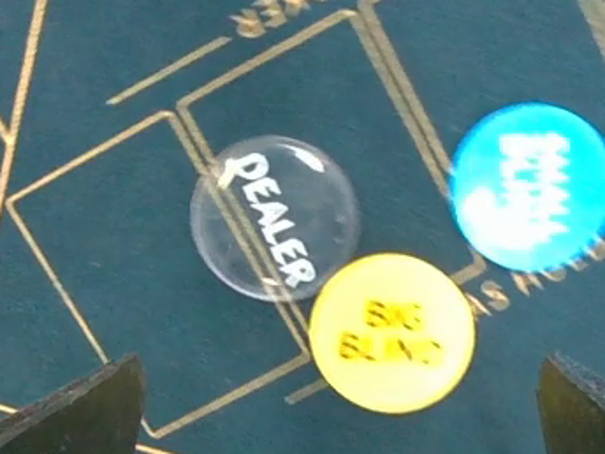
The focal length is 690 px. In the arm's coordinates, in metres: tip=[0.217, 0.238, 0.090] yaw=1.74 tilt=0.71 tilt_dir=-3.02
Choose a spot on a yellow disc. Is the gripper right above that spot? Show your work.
Yellow disc: pixel (391, 329)
Going straight down, the gripper lands at: (339, 310)
Error right in the image: about 0.016 m
Error up in the image: about -0.007 m
Image right, in the arm's axes = (cos(yaw), sin(yaw)) = (cos(1.74), sin(1.74)) = (-0.168, 0.986)
Image up, in the arm's axes = (-sin(yaw), cos(yaw)) = (-0.986, -0.168)
Move = error right * image right + error up * image up = 0.016 * (-0.168, 0.986) + (-0.007) * (-0.986, -0.168) = (0.004, 0.017) m
Goal = tip + move = (0.217, 0.238) + (0.004, 0.017) = (0.221, 0.255) m
Length of the move = sqrt(0.004^2 + 0.017^2) = 0.017 m
Lined up (within 0.02 m)? 0.017 < 0.02, so yes
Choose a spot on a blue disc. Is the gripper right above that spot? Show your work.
Blue disc: pixel (537, 182)
Going straight down, the gripper lands at: (339, 310)
Error right in the image: about 0.062 m
Error up in the image: about 0.039 m
Image right, in the arm's axes = (cos(yaw), sin(yaw)) = (cos(1.74), sin(1.74)) = (-0.168, 0.986)
Image up, in the arm's axes = (-sin(yaw), cos(yaw)) = (-0.986, -0.168)
Move = error right * image right + error up * image up = 0.062 * (-0.168, 0.986) + 0.039 * (-0.986, -0.168) = (-0.049, 0.055) m
Goal = tip + move = (0.217, 0.238) + (-0.049, 0.055) = (0.168, 0.293) m
Length of the move = sqrt((-0.049)^2 + 0.055^2) = 0.074 m
Lined up (within 0.02 m)? 0.074 >= 0.02, so no
